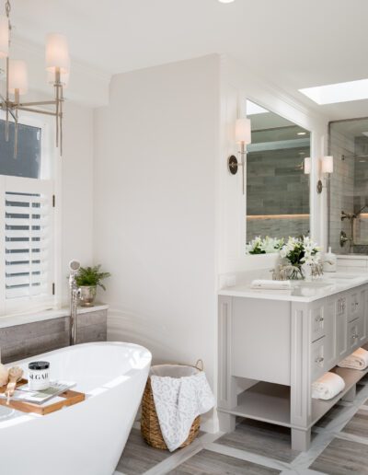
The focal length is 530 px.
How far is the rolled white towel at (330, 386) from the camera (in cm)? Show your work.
Endpoints: (312, 386), (344, 386)
Real span ≈ 22.3 cm
Apparent span = 344 - 312 = 32 px
Distance from the camera = focal length * real span / apparent span = 530 * 22.3 / 32 = 369.3 cm
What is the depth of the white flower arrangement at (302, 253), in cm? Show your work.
Endpoints: (279, 251), (319, 251)
Real span ≈ 33.6 cm
Apparent span = 319 - 279 = 40 px
Distance from the camera = focal length * real span / apparent span = 530 * 33.6 / 40 = 445.2 cm
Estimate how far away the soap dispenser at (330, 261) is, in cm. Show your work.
Endpoints: (330, 246), (329, 272)
Real span ≈ 25.2 cm
Apparent span = sqrt((330 - 329)^2 + (272 - 246)^2) = 26 px
Distance from the camera = focal length * real span / apparent span = 530 * 25.2 / 26 = 513.7 cm
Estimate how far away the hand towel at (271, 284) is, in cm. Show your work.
Endpoints: (251, 284), (291, 285)
Real span ≈ 27.0 cm
Apparent span = sqrt((291 - 251)^2 + (285 - 284)^2) = 40 px
Distance from the camera = focal length * real span / apparent span = 530 * 27.0 / 40 = 357.8 cm
